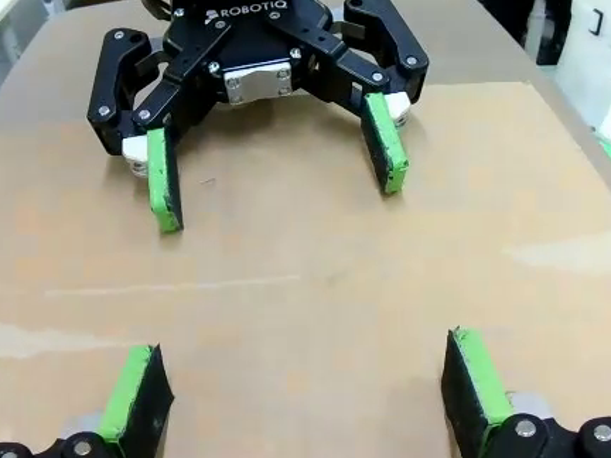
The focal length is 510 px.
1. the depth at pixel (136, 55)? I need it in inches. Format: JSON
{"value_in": 8.9}
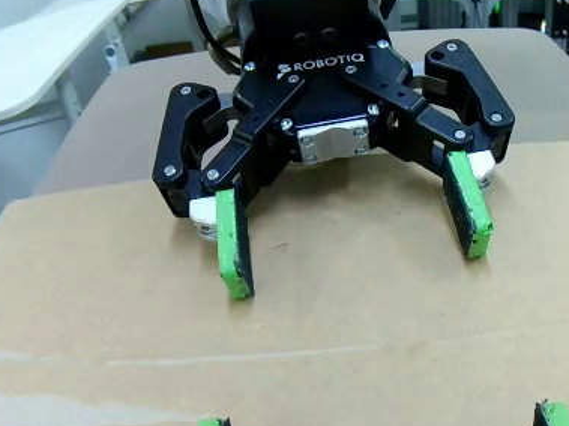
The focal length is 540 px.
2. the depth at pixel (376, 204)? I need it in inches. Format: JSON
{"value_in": 9.6}
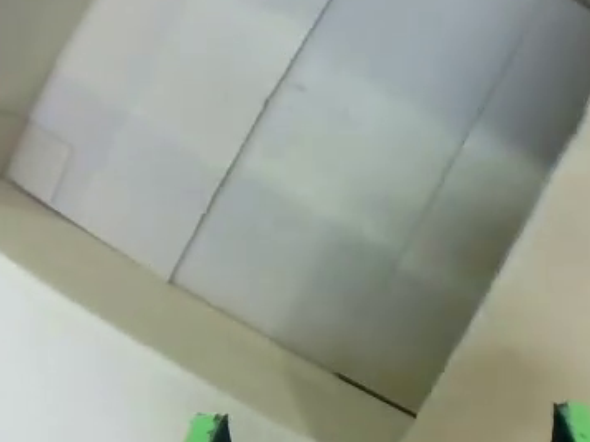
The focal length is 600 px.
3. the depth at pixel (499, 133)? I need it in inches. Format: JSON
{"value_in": 11.9}
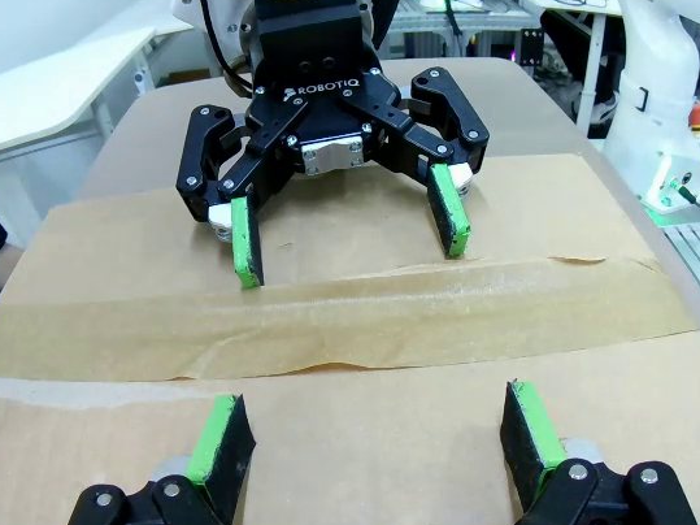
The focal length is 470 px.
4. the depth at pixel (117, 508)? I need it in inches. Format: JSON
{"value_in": 3.3}
